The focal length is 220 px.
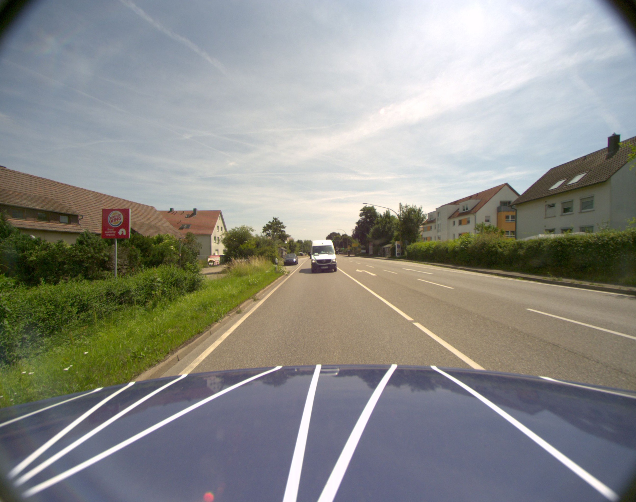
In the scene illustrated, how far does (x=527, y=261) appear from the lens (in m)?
11.8

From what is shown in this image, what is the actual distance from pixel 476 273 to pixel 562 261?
4.45m

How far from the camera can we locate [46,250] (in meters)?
15.1

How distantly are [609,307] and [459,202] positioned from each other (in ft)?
180

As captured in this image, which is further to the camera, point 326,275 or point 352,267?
point 352,267

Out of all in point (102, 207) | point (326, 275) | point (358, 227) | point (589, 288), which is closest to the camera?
point (589, 288)

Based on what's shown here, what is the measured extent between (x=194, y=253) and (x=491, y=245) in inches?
1211

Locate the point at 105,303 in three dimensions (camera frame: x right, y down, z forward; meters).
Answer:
(-6.14, 1.43, 6.43)

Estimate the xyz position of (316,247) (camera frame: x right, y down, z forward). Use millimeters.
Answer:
(-257, -512, 17970)

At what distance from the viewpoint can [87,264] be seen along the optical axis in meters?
16.6

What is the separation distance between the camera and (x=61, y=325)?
16.2 feet

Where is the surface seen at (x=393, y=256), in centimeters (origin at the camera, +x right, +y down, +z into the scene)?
(1437, 49, 4294)

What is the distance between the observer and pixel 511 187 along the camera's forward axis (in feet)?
134

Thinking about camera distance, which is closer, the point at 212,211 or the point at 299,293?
the point at 299,293

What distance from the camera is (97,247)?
16.2 metres

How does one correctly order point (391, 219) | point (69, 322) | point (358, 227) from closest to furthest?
point (69, 322) < point (391, 219) < point (358, 227)

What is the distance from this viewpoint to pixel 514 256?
12643mm

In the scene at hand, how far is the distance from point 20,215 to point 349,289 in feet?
92.7

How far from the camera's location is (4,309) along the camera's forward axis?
163 inches

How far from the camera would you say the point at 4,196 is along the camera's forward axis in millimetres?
18504

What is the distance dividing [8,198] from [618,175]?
172 ft

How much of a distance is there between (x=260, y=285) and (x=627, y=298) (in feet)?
40.3

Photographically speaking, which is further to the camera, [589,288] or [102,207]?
[102,207]
